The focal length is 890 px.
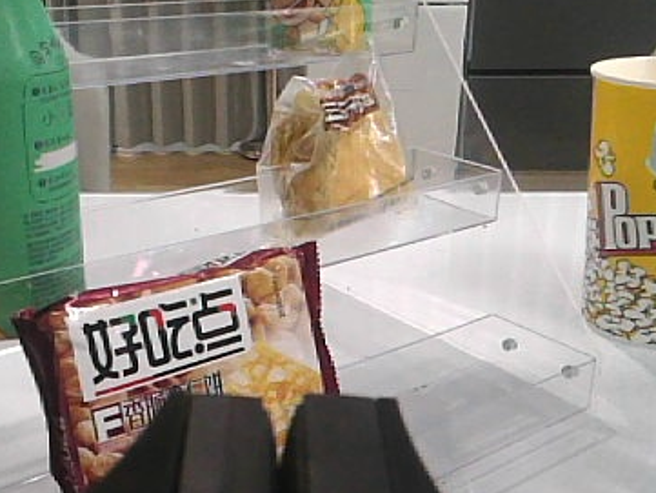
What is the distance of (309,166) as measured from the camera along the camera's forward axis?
18.79 inches

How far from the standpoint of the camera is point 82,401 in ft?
1.119

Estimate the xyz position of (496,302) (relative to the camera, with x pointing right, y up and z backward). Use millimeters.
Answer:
(128, -43, -683)

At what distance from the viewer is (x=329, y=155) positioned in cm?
47.3

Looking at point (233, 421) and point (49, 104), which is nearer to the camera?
point (233, 421)

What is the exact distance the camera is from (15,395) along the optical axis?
1.728ft

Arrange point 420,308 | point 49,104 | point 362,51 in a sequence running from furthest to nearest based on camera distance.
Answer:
point 420,308, point 362,51, point 49,104

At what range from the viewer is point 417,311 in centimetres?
66.1

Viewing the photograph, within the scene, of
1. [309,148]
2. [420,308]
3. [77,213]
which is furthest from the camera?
[420,308]

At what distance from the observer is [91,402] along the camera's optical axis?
1.123ft

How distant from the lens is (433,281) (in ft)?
2.361

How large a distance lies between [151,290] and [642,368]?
0.357 metres

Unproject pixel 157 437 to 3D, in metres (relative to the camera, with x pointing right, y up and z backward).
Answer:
(-0.020, -0.022, -0.102)

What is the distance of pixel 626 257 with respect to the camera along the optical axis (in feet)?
1.963

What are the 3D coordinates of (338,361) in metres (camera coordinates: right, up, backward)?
(0.007, -0.075, -0.586)

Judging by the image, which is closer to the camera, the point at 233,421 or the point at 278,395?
the point at 233,421

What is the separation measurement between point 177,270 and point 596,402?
0.284 metres

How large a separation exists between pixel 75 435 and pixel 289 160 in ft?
0.671

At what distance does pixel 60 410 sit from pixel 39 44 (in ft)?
0.469

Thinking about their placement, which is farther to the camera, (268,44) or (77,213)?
(268,44)

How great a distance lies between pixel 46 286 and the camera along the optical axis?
36.8 cm

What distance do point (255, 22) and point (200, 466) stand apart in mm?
437

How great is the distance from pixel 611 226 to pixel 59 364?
0.396 m
